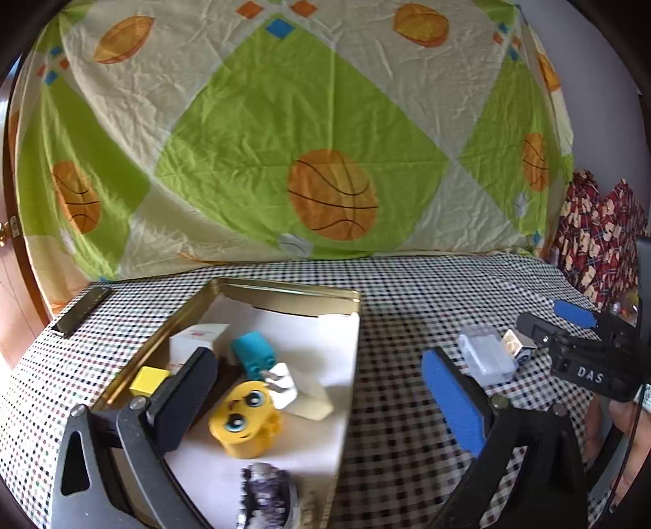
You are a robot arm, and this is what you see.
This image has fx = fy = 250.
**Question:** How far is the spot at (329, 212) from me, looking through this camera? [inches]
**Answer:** 16.0

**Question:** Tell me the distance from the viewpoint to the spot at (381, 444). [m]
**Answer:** 0.166

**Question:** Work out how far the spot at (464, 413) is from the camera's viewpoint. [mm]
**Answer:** 67

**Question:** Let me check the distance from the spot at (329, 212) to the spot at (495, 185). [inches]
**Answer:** 15.2

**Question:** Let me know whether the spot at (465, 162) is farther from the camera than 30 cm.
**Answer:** Yes

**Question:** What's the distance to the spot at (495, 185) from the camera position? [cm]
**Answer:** 41.9

